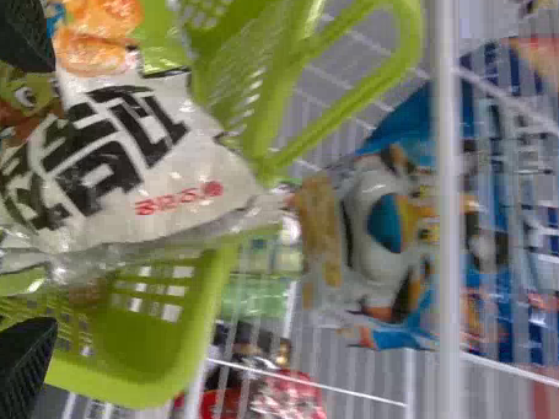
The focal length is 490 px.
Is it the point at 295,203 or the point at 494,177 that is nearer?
the point at 494,177

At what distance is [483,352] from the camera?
1.242ft

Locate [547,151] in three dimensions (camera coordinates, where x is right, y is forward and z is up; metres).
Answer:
(0.208, 0.387, 0.045)

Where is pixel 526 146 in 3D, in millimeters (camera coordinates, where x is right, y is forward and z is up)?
(194, 392, 50)

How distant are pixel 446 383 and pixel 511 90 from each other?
28.7 centimetres

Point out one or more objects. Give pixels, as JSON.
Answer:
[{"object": "white bag", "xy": [139, 165]}]

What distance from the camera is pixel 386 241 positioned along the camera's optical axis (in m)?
0.439

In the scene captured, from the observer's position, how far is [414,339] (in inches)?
16.83

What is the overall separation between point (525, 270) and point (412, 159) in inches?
5.32

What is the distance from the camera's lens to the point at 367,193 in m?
0.463

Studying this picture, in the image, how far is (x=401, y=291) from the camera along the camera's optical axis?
420 millimetres

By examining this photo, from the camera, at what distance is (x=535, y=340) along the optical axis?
360 millimetres

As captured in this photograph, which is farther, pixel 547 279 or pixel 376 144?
pixel 376 144

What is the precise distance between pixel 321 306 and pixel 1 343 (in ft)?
1.243

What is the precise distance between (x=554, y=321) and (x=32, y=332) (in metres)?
0.351

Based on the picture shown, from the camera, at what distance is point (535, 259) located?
0.370m

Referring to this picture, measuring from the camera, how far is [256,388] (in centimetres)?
54.1

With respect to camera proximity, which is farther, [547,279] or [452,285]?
[547,279]
